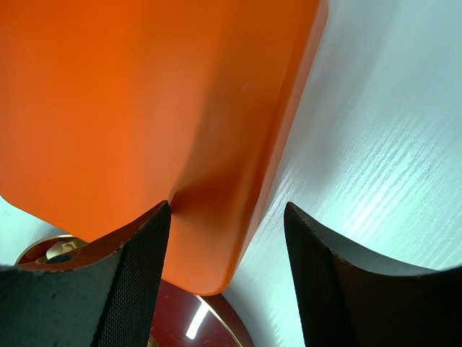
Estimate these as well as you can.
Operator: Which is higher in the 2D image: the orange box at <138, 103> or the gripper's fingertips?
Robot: The orange box at <138, 103> is higher in the 2D image.
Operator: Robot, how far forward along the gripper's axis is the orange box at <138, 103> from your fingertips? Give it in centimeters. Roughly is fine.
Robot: Around 3 centimeters forward.
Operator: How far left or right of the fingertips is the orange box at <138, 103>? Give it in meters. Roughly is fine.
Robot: Something like 0.04 meters to the left.
